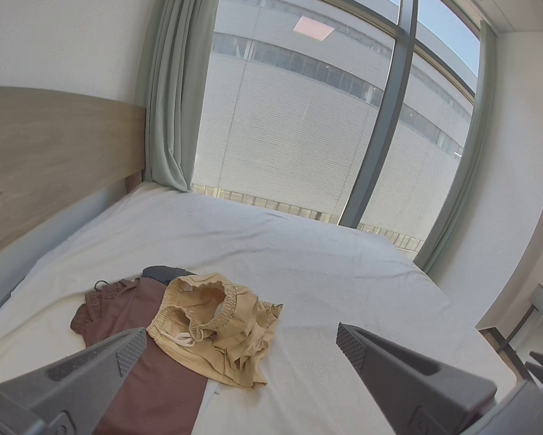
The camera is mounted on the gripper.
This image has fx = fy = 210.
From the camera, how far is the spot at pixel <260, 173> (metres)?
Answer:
1.471 metres from the camera.
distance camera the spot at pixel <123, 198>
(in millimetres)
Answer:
Depth: 897 millimetres.
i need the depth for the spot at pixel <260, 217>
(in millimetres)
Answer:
Somewhere near 1229 millimetres.
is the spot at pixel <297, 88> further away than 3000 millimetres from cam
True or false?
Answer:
False.
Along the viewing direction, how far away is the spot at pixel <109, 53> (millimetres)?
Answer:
I'd estimate 568 millimetres.
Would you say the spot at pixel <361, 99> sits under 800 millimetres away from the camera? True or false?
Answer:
False.
